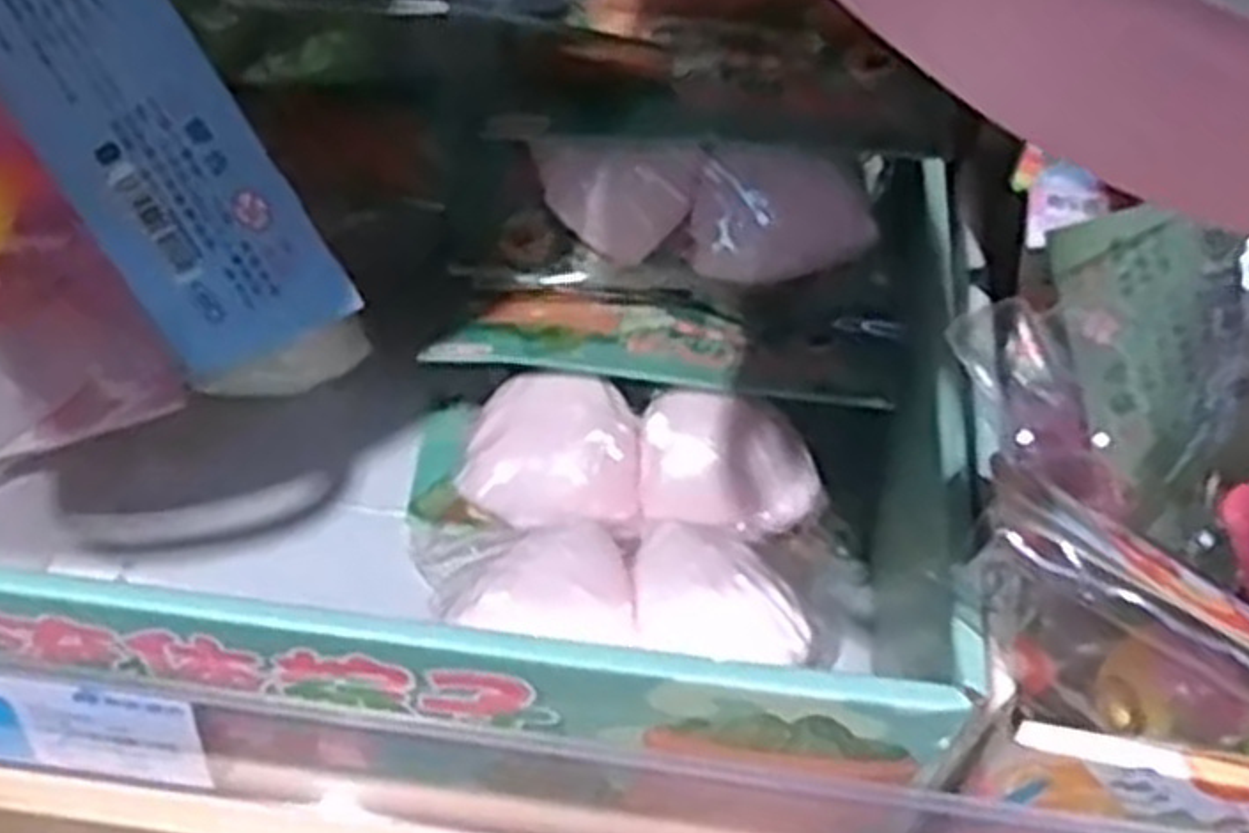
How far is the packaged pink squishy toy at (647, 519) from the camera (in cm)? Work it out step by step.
Endpoints: (445, 478), (817, 524)
Physical size: about 9.1 cm
Size in the image = sqrt((817 - 445)^2 + (524 - 478)^2) = 375 px
Focal length: about 1360 px
Depth = focal length * physical size / size in the image = 1360 * 9.1 / 375 = 33.0 cm
